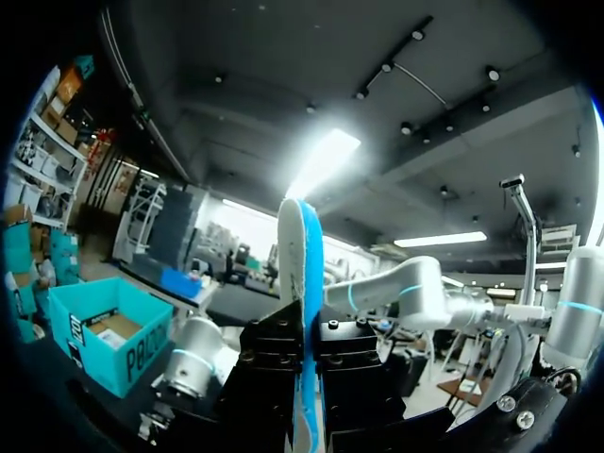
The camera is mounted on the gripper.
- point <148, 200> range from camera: 2968 millimetres
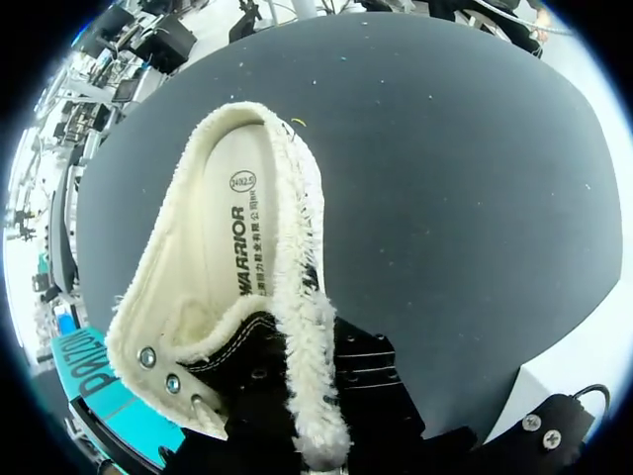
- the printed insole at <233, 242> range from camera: 105 millimetres
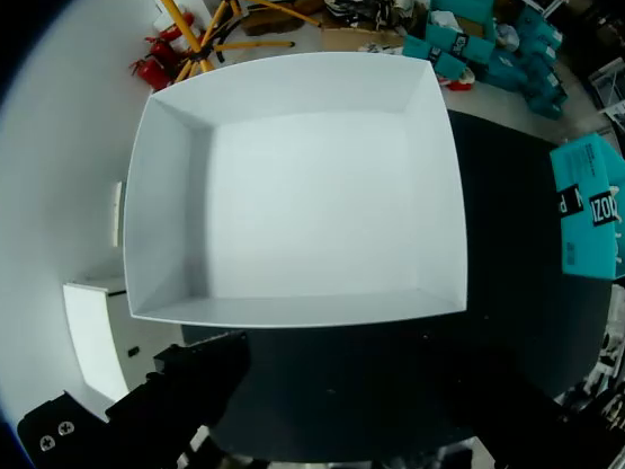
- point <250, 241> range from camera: 352 millimetres
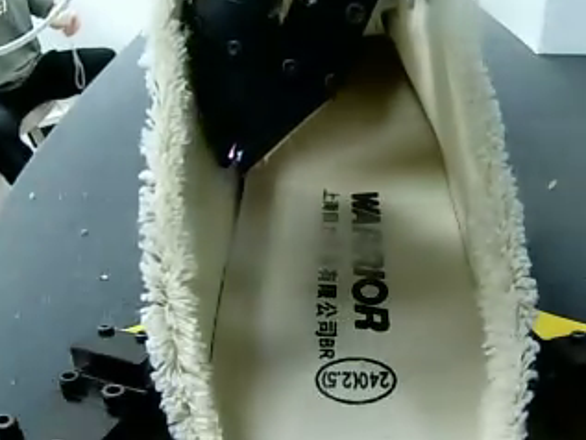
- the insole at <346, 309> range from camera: 93 millimetres
